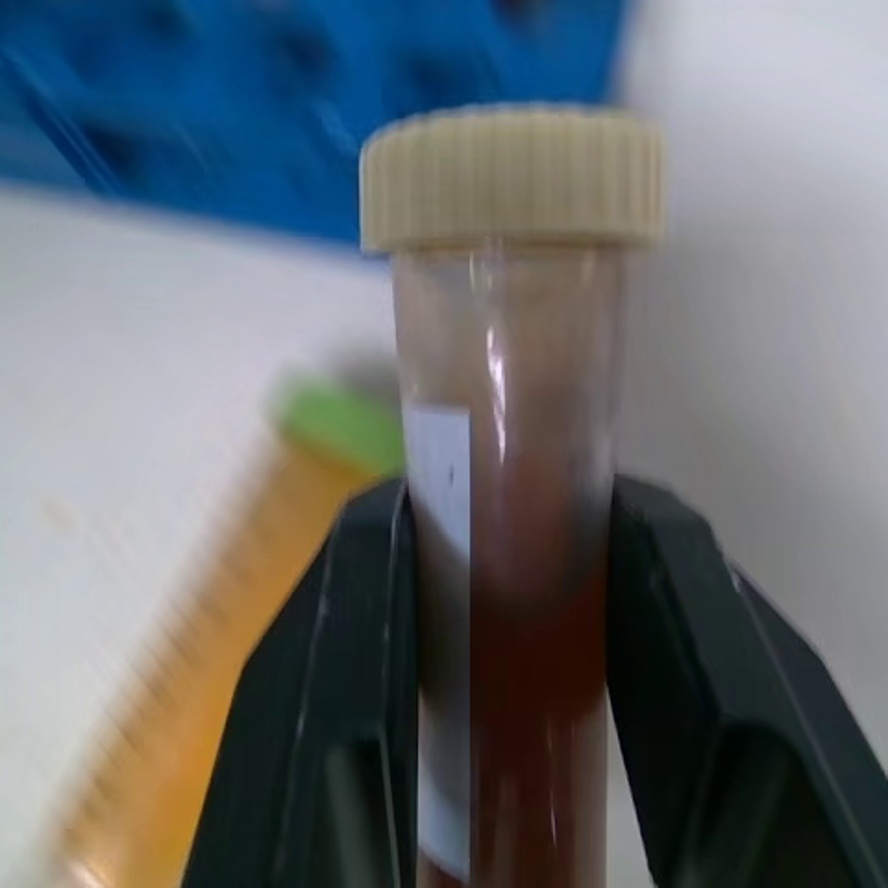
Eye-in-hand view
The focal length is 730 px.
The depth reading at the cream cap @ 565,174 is 70 mm.
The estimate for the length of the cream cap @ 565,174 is 32 mm.
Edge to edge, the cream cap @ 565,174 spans 12 mm.
